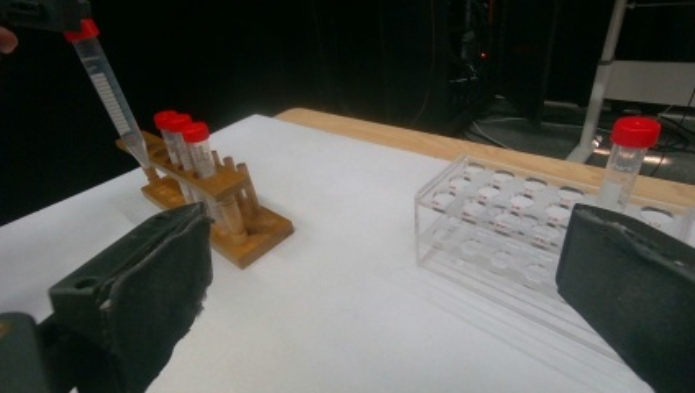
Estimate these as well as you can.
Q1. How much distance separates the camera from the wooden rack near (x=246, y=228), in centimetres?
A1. 36.2

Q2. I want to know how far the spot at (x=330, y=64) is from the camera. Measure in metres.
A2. 1.586

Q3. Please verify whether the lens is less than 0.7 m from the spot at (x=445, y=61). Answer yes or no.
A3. no

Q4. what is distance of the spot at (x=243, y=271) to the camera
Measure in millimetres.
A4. 334

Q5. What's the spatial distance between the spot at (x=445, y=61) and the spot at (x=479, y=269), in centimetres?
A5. 144.3

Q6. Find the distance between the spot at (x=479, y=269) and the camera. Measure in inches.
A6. 11.5

